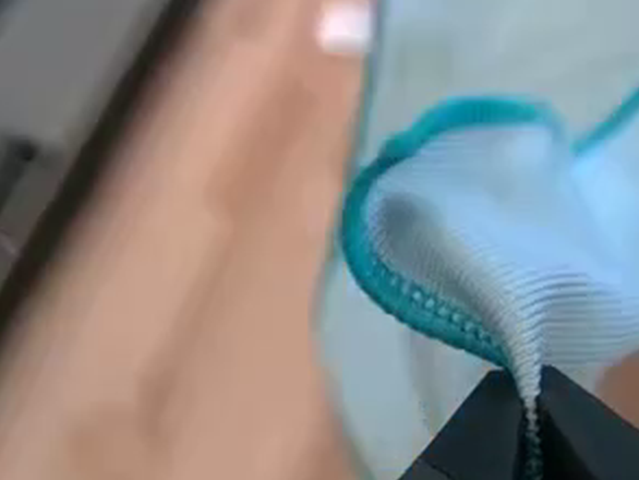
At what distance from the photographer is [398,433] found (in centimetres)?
34.3

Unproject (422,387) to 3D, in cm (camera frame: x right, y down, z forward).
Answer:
(5.0, 7.2, 34.1)

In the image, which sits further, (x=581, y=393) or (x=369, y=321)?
(x=369, y=321)

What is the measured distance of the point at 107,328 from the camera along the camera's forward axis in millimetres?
433

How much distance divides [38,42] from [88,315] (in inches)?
61.84

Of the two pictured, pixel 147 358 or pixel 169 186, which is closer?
pixel 147 358

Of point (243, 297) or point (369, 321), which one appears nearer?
point (369, 321)

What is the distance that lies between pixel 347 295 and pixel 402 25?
17.8 centimetres

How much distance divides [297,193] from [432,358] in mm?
137

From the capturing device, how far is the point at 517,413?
3.31 inches

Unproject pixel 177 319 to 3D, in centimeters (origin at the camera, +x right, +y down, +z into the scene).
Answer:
(-7.8, 4.6, 41.9)

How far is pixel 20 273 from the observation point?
1.483 feet

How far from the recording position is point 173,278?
431 millimetres

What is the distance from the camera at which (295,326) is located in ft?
1.282

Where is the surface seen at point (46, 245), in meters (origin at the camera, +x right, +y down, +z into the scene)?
(-0.158, 0.004, 0.457)

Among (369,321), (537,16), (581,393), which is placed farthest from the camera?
(537,16)

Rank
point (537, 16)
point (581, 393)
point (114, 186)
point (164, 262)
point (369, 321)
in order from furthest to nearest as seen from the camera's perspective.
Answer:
point (114, 186), point (164, 262), point (537, 16), point (369, 321), point (581, 393)

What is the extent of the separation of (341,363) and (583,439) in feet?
0.985

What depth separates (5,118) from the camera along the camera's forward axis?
5.953 feet

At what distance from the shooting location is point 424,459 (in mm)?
73

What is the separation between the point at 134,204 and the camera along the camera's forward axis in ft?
1.519

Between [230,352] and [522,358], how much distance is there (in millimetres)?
312

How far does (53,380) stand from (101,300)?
0.171 feet
